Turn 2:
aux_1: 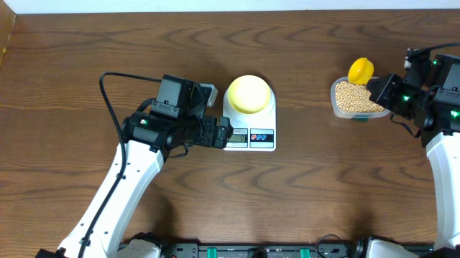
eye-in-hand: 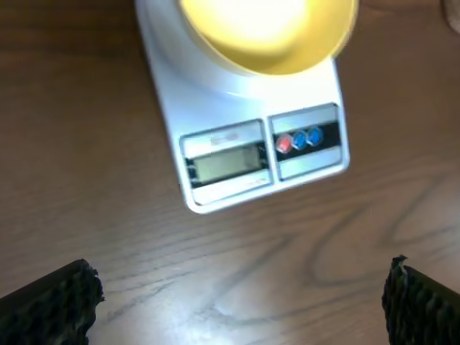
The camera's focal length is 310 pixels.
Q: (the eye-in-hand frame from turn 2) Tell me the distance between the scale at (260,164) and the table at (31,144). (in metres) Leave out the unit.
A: 0.168
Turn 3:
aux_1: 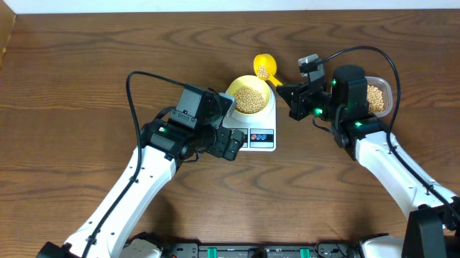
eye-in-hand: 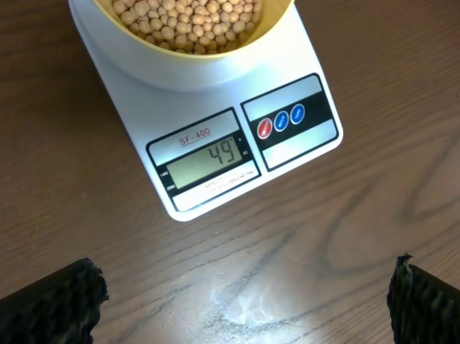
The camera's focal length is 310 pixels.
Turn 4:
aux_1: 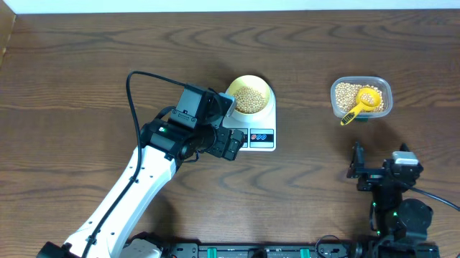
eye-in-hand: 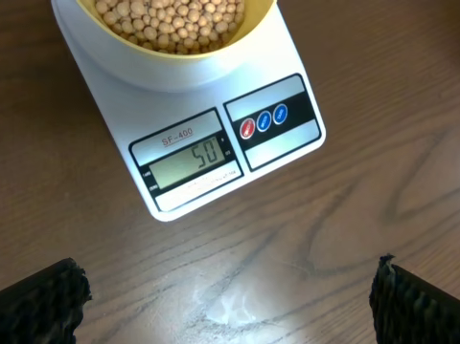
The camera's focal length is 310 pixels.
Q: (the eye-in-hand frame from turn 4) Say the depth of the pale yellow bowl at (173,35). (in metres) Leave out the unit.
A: 0.186
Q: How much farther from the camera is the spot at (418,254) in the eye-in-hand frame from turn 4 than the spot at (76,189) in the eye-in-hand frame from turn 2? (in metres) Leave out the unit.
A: 0.059
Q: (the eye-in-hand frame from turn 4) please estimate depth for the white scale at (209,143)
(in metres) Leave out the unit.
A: 0.225
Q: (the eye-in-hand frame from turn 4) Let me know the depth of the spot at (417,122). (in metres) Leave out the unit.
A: 0.293
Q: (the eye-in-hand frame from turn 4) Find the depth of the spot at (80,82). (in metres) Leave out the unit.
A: 0.224
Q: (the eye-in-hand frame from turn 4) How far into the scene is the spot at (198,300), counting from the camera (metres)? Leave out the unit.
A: 0.241
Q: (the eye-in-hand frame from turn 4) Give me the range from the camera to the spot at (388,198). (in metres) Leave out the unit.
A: 0.284
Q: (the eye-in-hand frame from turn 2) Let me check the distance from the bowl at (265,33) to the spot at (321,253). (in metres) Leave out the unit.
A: 0.199
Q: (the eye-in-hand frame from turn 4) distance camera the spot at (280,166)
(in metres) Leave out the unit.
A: 0.243
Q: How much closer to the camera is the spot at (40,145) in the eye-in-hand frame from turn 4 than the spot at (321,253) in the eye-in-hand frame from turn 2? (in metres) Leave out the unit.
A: 0.074
